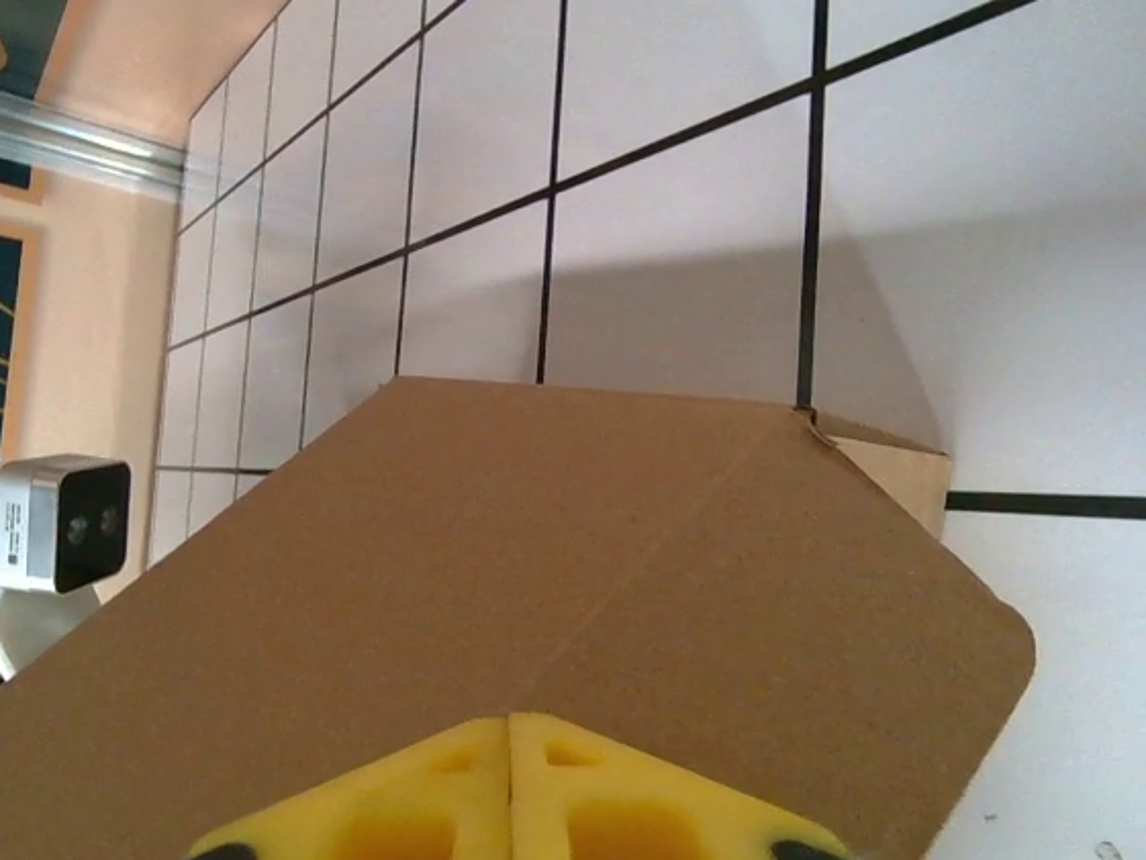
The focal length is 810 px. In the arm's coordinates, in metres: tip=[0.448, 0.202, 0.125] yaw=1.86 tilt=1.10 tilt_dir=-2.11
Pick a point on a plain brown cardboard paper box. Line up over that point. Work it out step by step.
Plain brown cardboard paper box: pixel (671, 575)
Where the gripper would land: (636, 747)
Offset right in the image ≈ 0.000 m
Offset up in the image ≈ 0.023 m
Image right, in the arm's axes = (cos(yaw), sin(yaw)) = (cos(1.86), sin(1.86)) = (-0.285, 0.958)
Image up, in the arm's axes = (-sin(yaw), cos(yaw)) = (-0.958, -0.285)
Move = offset right × image right + offset up × image up = 0.000 × (-0.285, 0.958) + 0.023 × (-0.958, -0.285) = (-0.022, -0.007) m
Goal = tip + move = (0.448, 0.202) + (-0.022, -0.007) = (0.426, 0.195) m
Distance to move = √((-0.022)² + (-0.007)²) = 0.023 m
Lined up before moving (within 0.02 m)? 0.023 ≥ 0.02, so no
